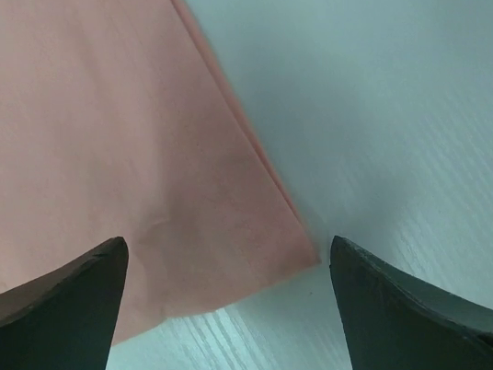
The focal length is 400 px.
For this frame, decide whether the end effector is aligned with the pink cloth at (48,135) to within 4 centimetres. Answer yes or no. no
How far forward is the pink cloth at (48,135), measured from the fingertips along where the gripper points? about 4.4 centimetres
